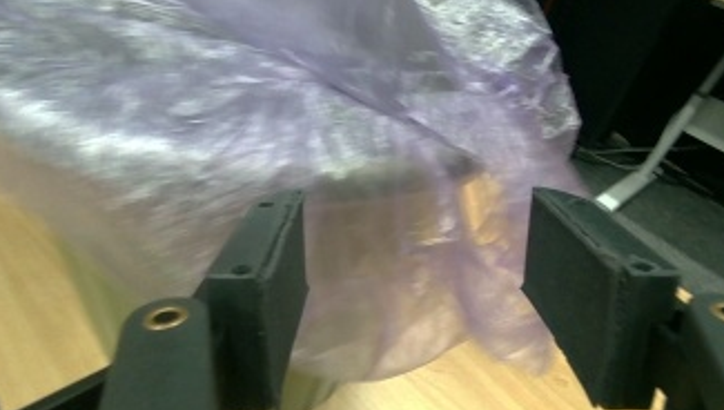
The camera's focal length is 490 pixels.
Can you tell how far the spot at x=651, y=67 is from the camera? About 5.1 feet
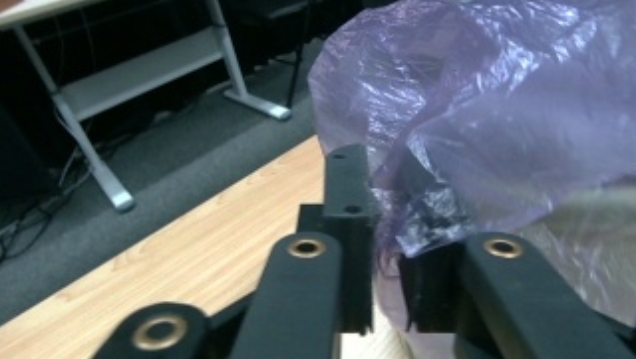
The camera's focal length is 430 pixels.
Can you tell how far the spot at x=177, y=153 is from the camera? About 6.3 feet
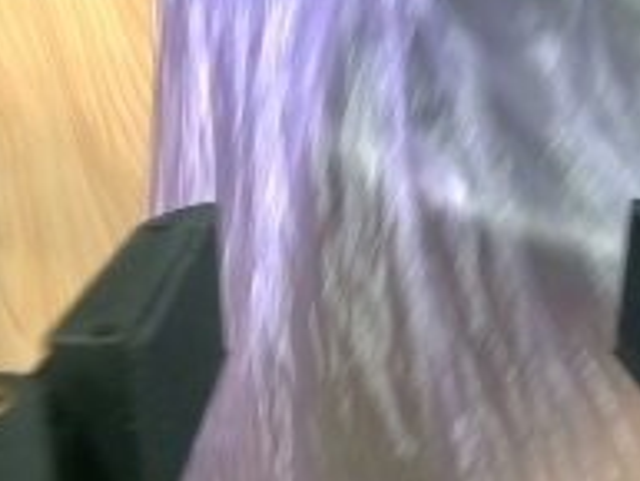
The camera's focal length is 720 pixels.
Can you tell how far the spot at x=28, y=187 is from the camera? About 1.3 feet
